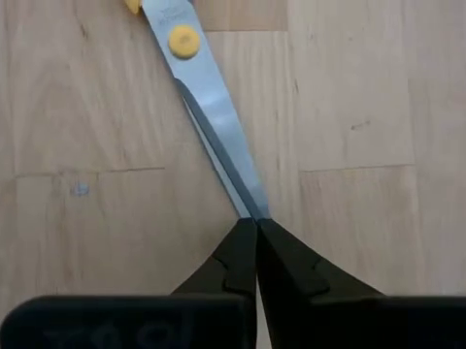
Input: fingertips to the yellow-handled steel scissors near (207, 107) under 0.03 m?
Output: No
